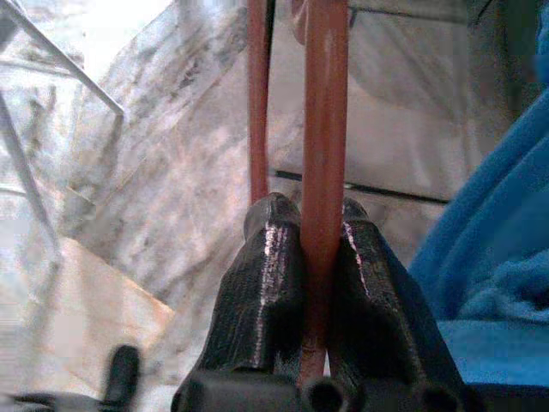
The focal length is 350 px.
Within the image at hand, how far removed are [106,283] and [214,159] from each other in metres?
0.394

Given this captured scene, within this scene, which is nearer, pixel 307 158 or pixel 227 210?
pixel 307 158

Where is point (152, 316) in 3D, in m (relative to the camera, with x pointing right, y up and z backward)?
(-0.270, -0.247, -0.777)

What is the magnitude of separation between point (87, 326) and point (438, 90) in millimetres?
1105

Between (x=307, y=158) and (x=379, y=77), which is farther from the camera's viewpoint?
(x=379, y=77)

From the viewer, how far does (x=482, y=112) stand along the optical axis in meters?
1.003

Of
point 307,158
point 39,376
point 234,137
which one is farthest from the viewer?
point 234,137

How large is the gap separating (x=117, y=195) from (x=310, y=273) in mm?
906

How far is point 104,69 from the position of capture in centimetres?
102.2

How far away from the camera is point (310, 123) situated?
0.212 feet

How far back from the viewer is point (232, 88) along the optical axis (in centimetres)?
101.2

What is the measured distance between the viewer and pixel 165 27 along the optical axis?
1.090 metres

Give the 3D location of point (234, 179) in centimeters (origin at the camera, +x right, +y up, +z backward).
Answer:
(-10.2, 6.3, -90.6)

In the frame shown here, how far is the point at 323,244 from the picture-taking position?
0.222 ft

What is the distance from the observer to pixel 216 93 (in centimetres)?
100.5

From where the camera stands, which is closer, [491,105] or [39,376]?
[39,376]

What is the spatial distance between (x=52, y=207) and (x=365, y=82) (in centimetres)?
90.8

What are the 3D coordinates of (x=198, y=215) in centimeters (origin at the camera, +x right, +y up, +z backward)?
(-18.7, -2.6, -86.8)

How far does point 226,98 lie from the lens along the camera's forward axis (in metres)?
1.000

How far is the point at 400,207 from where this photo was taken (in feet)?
2.919

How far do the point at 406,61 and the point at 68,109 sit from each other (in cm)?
99.1

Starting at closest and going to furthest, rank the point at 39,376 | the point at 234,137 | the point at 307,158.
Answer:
the point at 307,158
the point at 39,376
the point at 234,137
